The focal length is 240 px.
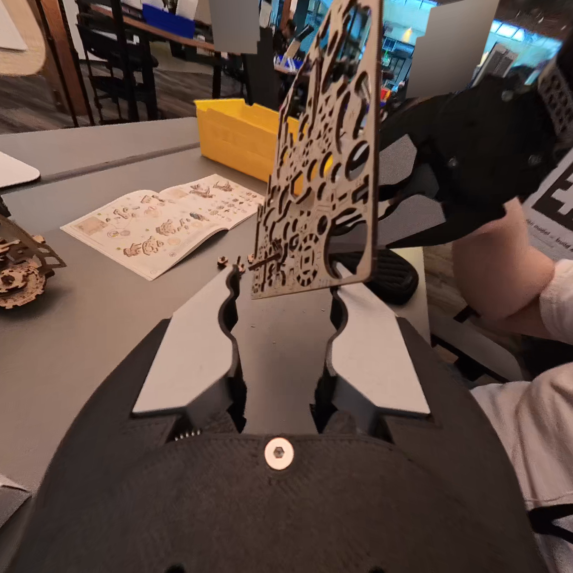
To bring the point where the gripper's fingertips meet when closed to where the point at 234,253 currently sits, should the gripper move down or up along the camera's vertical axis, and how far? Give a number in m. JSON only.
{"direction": "up", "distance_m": 0.033}

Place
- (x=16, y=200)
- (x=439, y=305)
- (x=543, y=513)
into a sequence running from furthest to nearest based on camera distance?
(x=439, y=305) > (x=16, y=200) > (x=543, y=513)

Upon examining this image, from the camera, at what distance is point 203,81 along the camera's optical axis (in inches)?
196.74

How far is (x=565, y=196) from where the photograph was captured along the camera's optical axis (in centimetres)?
54.1

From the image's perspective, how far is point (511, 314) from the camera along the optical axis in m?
0.344

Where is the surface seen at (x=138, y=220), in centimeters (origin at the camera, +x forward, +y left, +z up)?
(32.4, 20.0, 8.9)

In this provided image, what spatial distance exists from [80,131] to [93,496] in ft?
2.253

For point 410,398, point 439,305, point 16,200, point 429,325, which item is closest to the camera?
point 410,398

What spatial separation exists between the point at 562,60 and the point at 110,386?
21.6 centimetres

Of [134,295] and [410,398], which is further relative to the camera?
[134,295]

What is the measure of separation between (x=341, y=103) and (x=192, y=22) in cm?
257.9

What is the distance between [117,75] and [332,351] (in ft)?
11.830

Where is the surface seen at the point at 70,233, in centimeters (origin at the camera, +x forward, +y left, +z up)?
(28.9, 26.0, 6.3)

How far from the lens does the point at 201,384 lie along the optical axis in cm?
6.8

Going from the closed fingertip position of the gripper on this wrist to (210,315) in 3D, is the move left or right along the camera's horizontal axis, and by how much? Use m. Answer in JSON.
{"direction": "left", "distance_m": 0.029}

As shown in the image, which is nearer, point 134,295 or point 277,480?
point 277,480

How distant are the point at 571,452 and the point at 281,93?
5.074 m

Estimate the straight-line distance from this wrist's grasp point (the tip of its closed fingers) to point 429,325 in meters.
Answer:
0.482

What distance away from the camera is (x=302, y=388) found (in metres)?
0.229

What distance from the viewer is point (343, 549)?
3.9 cm

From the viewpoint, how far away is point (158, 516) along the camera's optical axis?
0.042 meters

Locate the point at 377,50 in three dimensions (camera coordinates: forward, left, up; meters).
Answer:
(0.088, -0.034, 0.086)

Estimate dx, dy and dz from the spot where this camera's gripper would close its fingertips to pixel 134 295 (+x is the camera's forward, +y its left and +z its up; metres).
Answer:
(0.101, 0.160, -0.023)

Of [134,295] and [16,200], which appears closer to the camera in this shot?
[134,295]

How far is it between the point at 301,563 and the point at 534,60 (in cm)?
722.7

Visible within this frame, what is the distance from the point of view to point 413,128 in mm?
156

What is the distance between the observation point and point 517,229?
0.835 feet
